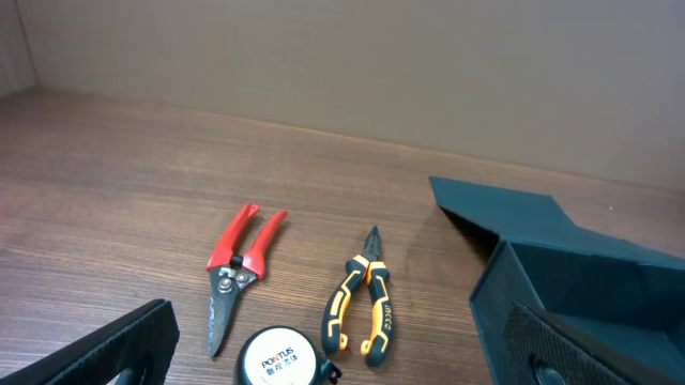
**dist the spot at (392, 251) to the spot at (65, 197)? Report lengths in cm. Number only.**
35.4

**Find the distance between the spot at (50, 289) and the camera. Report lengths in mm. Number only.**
271

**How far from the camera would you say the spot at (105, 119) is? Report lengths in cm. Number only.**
52.8

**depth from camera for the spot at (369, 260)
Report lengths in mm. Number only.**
336

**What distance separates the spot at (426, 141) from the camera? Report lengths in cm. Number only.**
62.3

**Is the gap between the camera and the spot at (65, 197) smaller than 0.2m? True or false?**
False.

